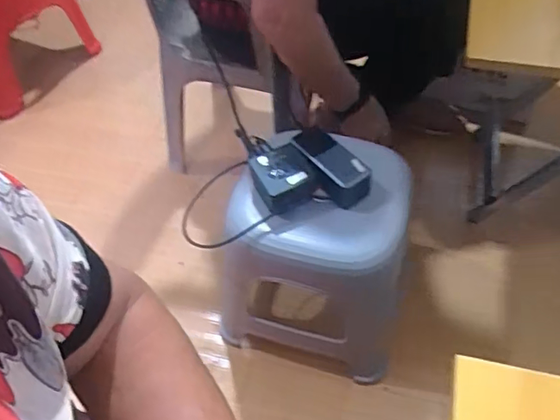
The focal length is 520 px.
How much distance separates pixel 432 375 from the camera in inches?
35.95

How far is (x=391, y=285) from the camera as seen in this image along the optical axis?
1.01 m

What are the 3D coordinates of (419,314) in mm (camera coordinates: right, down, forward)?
(259, 194, 964)

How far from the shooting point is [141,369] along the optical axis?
0.30 metres

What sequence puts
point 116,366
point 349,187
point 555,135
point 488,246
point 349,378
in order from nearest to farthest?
point 116,366, point 349,187, point 349,378, point 488,246, point 555,135

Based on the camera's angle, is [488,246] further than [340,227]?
Yes

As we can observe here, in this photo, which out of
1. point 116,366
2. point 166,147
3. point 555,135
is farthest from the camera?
point 555,135

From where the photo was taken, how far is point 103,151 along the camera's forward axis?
1264mm

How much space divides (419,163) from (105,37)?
1143mm

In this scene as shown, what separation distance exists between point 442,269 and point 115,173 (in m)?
0.77

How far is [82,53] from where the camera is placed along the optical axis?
4.828 feet

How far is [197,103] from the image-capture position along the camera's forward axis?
1311mm

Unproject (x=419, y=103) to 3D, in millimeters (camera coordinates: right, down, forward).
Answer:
(358, -274, 1327)

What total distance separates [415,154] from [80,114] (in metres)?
0.85

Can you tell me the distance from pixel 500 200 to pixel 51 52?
1.28 metres

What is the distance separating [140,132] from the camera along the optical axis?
47.23 inches

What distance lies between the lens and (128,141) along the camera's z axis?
1.22m

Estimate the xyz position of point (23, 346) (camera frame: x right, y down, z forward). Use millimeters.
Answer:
(-109, 58, 222)

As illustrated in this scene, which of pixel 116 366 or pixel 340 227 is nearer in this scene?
pixel 116 366

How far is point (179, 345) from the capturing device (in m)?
0.33

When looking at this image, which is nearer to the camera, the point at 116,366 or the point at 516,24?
the point at 116,366

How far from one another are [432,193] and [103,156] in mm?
783

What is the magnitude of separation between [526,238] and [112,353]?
3.389ft
